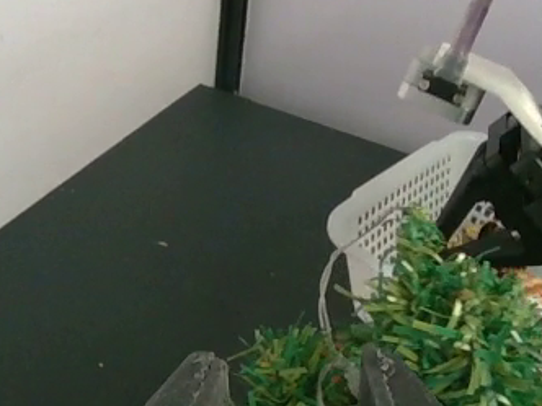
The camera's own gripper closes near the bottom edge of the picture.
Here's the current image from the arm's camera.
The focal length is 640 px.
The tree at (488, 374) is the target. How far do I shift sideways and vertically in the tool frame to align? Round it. right by 6 cm, down by 7 cm
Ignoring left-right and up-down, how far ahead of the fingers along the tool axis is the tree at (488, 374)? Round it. 8 cm
